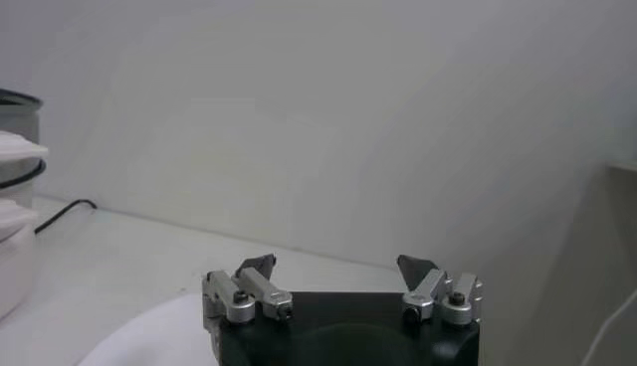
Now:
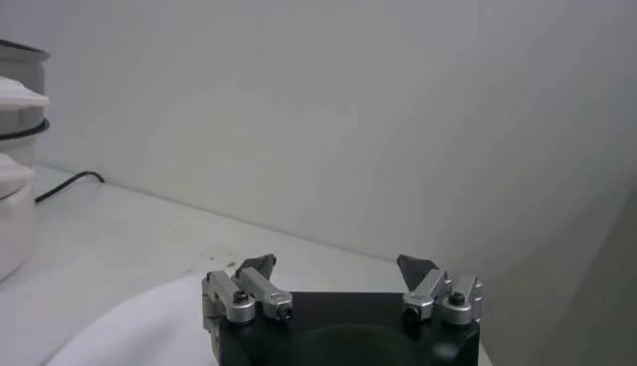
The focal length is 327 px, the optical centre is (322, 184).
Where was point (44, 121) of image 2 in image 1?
[40, 163]
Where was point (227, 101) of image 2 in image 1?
[210, 126]
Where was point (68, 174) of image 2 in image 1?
[61, 203]
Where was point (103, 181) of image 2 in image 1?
[95, 207]
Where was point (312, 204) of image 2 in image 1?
[296, 217]
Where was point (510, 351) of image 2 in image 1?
[491, 343]
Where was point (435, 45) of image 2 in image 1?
[400, 65]
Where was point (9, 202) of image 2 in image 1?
[11, 241]
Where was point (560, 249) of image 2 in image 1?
[529, 245]
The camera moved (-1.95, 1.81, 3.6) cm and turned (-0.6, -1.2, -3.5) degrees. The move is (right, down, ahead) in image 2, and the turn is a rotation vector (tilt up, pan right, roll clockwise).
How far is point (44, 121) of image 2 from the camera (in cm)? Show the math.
Same point in image 1: (40, 163)
Lens distortion: small
Corrected for the turn = (40, 163) rotated by (0.6, 1.2, 3.5) degrees = (53, 143)
Shift in y = 143 - 121 = 22 px
Pixels from centre = 143 - 184 = -41 px
Depth = (focal length × move down - pixels from centre × move ahead) / shift = (327 × 1.81 - (-41) × 3.6) / 22 = (591.87 - (-147.6)) / 22 = 739.47 / 22 = 33.6 cm
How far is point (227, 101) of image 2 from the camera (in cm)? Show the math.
Same point in image 1: (210, 126)
Lens distortion: small
Corrected for the turn = (210, 126) rotated by (0.6, 1.2, 3.5) degrees = (221, 116)
Shift in y = 116 - 101 = 15 px
Pixels from centre = 116 - 184 = -68 px
Depth = (focal length × move down - pixels from centre × move ahead) / shift = (327 × 1.81 - (-68) × 3.6) / 15 = (591.87 - (-244.8)) / 15 = 836.67 / 15 = 55.8 cm
